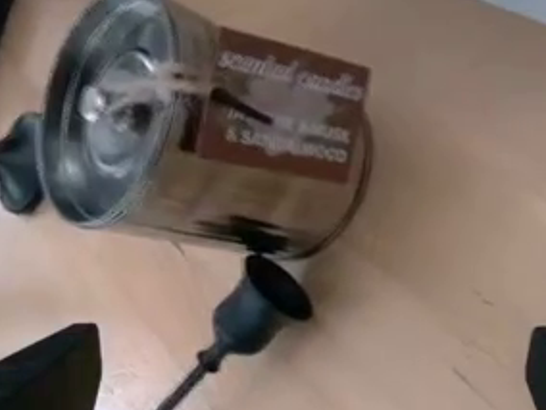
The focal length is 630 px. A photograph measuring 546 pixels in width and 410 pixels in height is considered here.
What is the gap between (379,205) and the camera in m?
0.22

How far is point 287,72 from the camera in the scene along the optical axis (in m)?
0.18

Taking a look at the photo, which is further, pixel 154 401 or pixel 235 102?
pixel 154 401

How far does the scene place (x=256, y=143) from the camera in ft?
0.58

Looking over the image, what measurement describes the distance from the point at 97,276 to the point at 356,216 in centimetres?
17.3

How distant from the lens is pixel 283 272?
0.24 metres

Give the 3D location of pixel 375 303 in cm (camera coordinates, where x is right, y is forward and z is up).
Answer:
(3.6, 21.7, -3.4)

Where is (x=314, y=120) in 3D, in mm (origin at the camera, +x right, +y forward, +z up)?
(12, 182, 24)

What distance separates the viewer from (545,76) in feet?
0.63

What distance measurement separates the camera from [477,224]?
0.20m

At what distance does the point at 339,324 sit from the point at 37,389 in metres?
0.16

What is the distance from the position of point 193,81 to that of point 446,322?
10.8cm

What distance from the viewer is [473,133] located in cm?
20.4

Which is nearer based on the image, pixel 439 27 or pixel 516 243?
pixel 516 243

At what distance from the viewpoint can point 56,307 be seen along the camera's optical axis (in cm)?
36.5

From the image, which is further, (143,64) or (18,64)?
(18,64)

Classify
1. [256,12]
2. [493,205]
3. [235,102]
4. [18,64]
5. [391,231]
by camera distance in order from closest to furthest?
[235,102]
[493,205]
[391,231]
[256,12]
[18,64]

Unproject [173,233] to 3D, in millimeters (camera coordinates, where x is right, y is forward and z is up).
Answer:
(-31, 198, -9)

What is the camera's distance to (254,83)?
172 millimetres

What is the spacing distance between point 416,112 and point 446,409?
0.10 meters

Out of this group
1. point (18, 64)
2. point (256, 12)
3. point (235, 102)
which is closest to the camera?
point (235, 102)

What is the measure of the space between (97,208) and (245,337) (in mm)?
71

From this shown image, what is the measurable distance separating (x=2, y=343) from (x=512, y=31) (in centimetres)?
35.9
